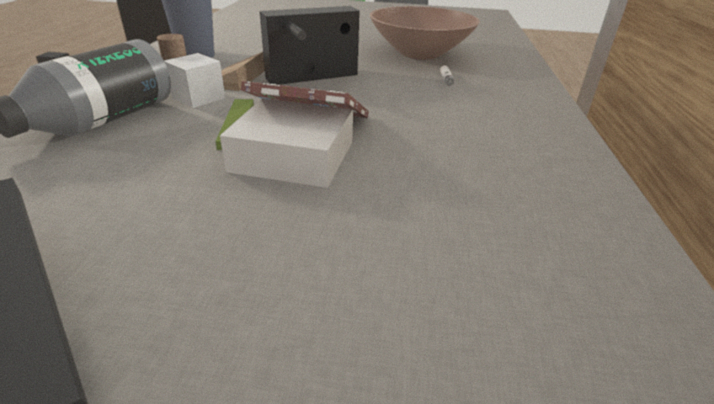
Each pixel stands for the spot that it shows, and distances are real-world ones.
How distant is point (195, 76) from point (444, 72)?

283 mm

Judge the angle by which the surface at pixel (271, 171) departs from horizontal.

90°

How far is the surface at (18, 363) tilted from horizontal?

18°

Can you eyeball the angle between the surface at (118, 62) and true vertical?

48°

